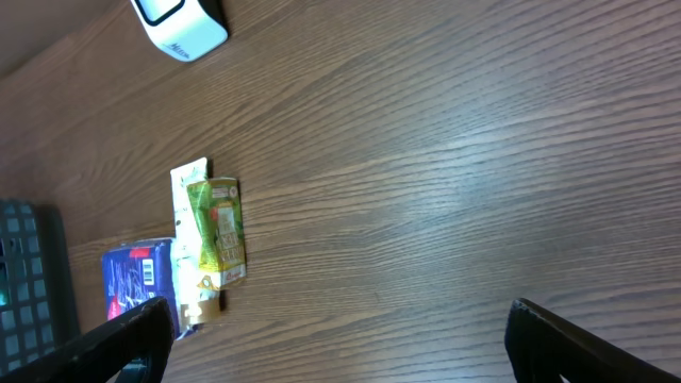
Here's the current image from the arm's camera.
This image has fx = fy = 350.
How far do I need to slide sideways to line up with the black barcode? Reply in plain English.
Measured sideways from the fingers, the position of the black barcode is 9.9 inches left.
What is the projected distance from the fingertips to the black barcode along the approach direction? Reply in plain English.
In the pointing direction, the distance still to close between the jaws and the black barcode is 11.6 inches.
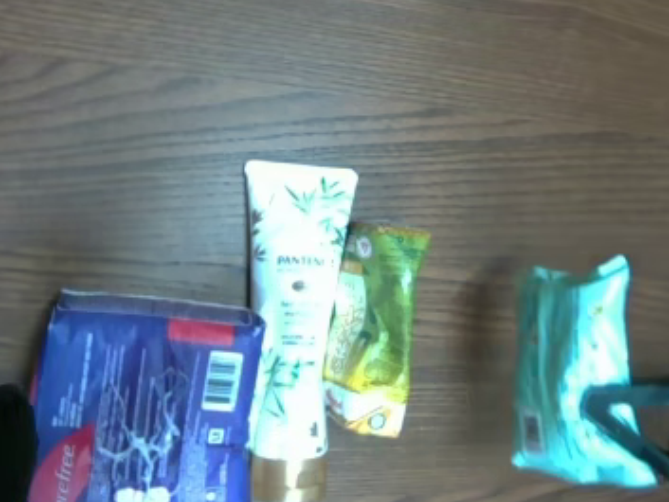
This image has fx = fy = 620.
How far do I need to slide sideways to line up with the black barcode seen at [224, 368]? Reply in plain English.
Measured sideways from the fingers, the position of the black barcode seen at [224, 368] is 2.8 inches left.
What is the projected distance from the fingertips to the purple pack along the approach direction? Reply in plain English.
In the pointing direction, the distance still to close between the jaws and the purple pack is 7.4 inches.
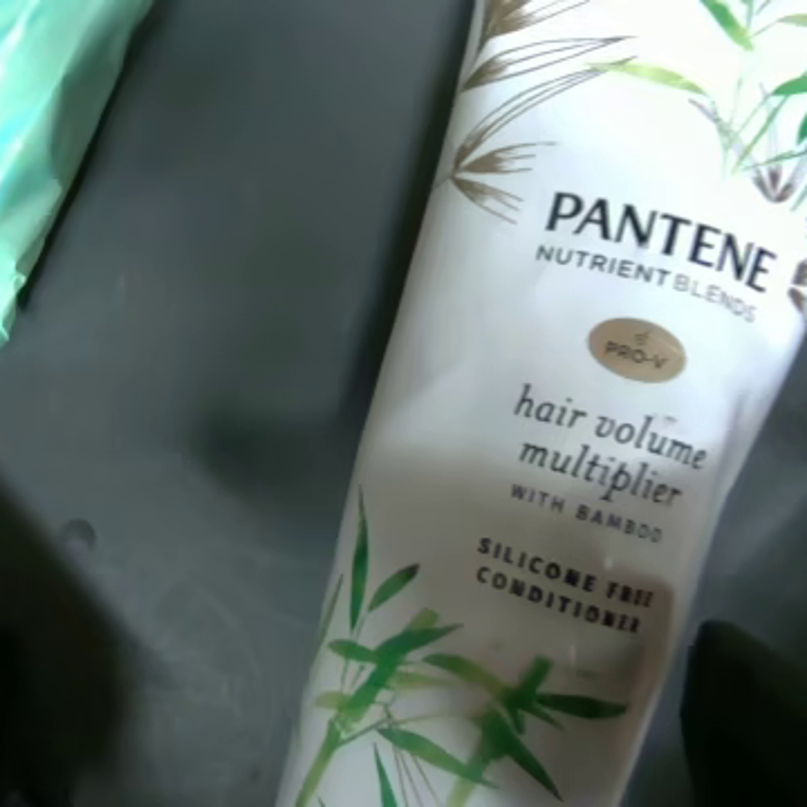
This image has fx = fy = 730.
How far do I need to slide sideways to line up with the white tube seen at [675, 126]? Reply in plain English.
Measured sideways from the fingers, the position of the white tube is 1.9 inches right.
What is the projected distance from the fingertips to the white tube along the approach direction? Reply in plain English.
In the pointing direction, the distance still to close between the jaws and the white tube is 1.5 inches.
